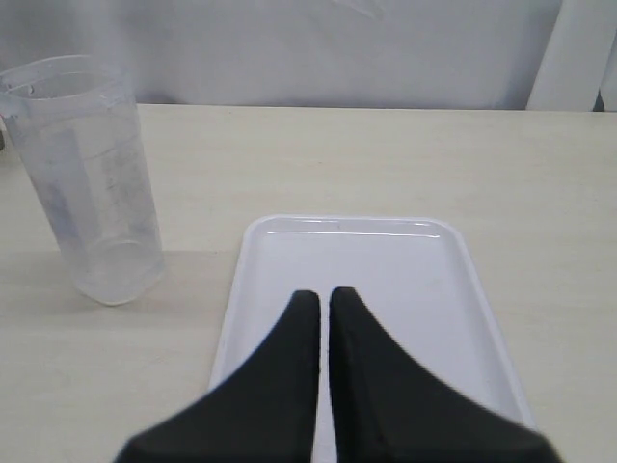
How far apart are point (231, 143) and point (41, 94) in real space, point to point? Give it in cm.
=> About 30 cm
please estimate depth for point (49, 249)
Give it in cm.
=> About 43 cm
Camera distance of point (49, 440)? Give it in cm.
=> About 28 cm
What's the depth to point (275, 211)? Give it in cm.
=> About 48 cm
Could you work out the distance between point (88, 98) and point (49, 249)? Give it in cm.
=> About 20 cm
Please report the distance between the lens and point (41, 94). Give it in cm.
=> About 31 cm
